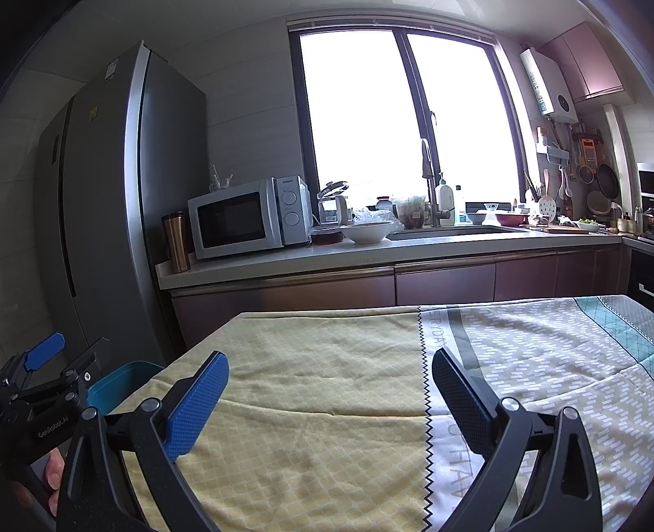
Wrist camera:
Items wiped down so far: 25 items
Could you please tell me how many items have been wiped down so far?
So far, 25 items have been wiped down.

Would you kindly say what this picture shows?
It shows a home kitchen with a cloth-covered table in front, viewed from behind a black gripper.

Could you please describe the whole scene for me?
This is a kitchen seen past black gripper jaws, with a patterned cloth spread over a surface in the foreground. Behind it, a counter along the wall holds a microwave, bowls and a sink beneath a bright window. A tall grey fridge stands on the left, and utensils and pans hang on the right.

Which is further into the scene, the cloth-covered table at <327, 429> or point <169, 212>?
point <169, 212>

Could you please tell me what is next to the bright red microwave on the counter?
The microwave is actually silver, not red, and a brown tumbler stands next to it.

